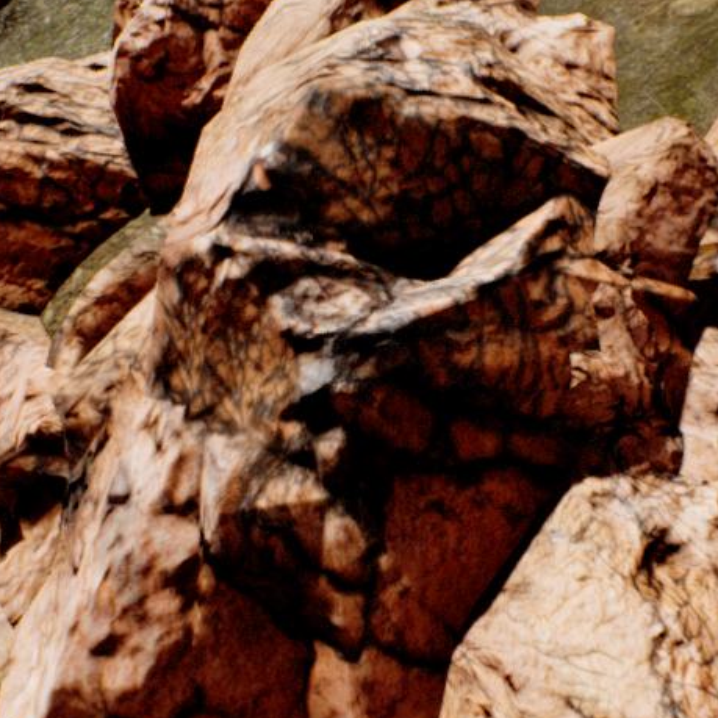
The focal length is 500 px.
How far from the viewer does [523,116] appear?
9270 mm

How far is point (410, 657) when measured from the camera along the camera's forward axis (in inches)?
289

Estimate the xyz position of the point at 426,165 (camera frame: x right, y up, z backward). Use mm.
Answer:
(1182, 3363, -8712)

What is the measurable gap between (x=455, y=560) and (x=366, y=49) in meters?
9.27

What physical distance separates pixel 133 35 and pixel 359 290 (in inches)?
895

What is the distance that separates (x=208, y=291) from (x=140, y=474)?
3.36 metres

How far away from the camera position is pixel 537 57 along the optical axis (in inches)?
524

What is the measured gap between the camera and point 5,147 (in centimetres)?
2508

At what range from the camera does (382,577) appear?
7305 mm

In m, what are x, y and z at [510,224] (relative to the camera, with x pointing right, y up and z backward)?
(2.63, 2.32, -8.61)

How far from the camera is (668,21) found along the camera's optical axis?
524 inches

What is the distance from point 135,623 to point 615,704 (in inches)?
264

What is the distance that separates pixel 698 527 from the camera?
7419 millimetres

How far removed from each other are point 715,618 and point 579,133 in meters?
9.45

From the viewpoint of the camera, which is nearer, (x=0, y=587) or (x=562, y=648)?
(x=562, y=648)

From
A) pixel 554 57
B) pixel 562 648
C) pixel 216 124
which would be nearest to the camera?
pixel 562 648

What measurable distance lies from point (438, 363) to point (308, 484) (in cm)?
260

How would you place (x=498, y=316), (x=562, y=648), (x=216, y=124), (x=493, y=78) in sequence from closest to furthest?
(x=562, y=648) → (x=498, y=316) → (x=493, y=78) → (x=216, y=124)

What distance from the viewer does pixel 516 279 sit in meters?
7.77

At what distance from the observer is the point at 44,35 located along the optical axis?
47245 mm

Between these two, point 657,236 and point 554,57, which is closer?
point 657,236

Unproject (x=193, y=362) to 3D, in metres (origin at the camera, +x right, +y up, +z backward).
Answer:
(-2.87, -0.06, -8.77)

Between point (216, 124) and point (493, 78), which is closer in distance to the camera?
point (493, 78)
